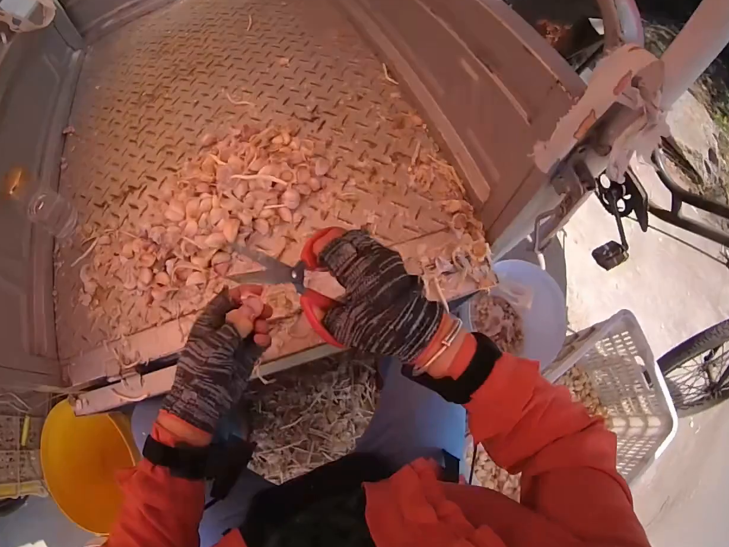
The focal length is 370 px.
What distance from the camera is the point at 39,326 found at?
1.424 ft

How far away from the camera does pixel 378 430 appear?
0.51 meters

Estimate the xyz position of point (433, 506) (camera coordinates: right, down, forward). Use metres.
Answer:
(0.060, 0.184, 0.246)

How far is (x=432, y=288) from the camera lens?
0.50 metres

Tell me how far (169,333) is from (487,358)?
0.42 meters

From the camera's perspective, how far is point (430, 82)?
55.9cm

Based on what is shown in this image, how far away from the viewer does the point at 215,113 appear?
1.959 ft

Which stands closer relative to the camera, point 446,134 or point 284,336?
point 284,336

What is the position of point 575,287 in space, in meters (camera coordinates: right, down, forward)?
(0.694, 0.035, 1.050)

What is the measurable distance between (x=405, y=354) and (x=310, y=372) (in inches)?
23.36

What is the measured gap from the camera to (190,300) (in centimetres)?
47.8

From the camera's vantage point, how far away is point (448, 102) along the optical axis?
0.52 metres

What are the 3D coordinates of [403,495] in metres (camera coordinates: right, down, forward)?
(0.038, 0.189, 0.270)

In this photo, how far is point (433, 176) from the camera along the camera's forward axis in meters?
0.55

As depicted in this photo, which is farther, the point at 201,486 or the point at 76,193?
the point at 76,193

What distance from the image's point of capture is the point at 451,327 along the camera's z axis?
0.32 meters

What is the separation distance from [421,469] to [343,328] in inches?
6.16

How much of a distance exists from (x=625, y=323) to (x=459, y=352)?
0.68 metres

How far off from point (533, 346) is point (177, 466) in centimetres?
87.2

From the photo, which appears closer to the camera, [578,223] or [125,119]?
[125,119]

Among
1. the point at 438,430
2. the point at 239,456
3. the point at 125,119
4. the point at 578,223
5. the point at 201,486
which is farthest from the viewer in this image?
the point at 578,223

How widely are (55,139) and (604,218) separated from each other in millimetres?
1820

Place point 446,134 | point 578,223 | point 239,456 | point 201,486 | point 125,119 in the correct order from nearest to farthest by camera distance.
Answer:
point 201,486
point 239,456
point 446,134
point 125,119
point 578,223
